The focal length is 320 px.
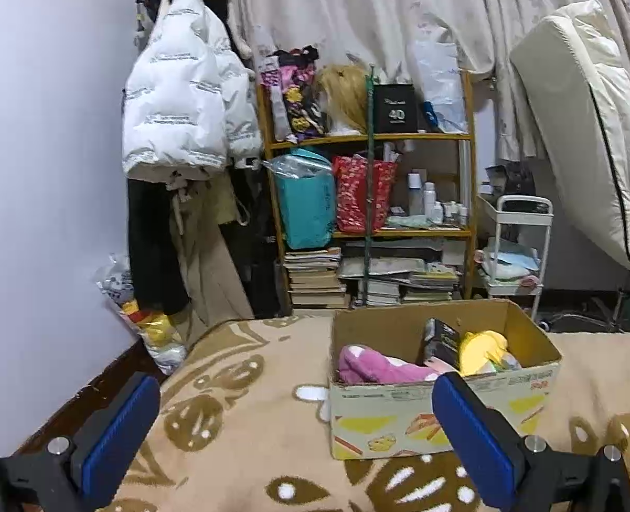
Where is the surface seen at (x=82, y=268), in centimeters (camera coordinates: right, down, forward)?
(-81.6, 2.9, 92.4)

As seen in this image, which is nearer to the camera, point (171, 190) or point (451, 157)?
point (171, 190)

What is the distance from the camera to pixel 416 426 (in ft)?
0.875

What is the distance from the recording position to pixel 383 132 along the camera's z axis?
3.201 feet

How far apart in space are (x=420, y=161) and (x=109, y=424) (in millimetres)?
1327

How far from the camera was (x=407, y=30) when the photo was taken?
94.4 centimetres

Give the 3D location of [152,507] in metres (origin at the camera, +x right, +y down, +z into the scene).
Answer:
(-0.175, 0.273, 0.240)

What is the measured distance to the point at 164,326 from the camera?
3.431 feet

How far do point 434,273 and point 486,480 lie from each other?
3.666 feet

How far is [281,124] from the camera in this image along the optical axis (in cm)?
101.1

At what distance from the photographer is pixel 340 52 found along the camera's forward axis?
107.5 cm

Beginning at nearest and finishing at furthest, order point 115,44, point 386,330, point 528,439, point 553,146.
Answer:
1. point 528,439
2. point 386,330
3. point 553,146
4. point 115,44

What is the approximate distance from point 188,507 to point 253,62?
1.338 meters

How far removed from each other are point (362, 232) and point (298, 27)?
0.856 metres

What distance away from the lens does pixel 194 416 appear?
0.371 metres

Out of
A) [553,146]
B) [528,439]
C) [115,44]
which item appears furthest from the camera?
[115,44]

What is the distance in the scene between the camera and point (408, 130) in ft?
3.163

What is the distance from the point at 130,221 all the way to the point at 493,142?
1.390m

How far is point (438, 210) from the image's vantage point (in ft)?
3.599

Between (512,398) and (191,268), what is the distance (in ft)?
3.411

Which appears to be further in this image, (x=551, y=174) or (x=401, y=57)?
(x=551, y=174)

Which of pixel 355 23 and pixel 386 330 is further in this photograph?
pixel 355 23

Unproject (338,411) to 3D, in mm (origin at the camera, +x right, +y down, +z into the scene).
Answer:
(22, 137, 264)
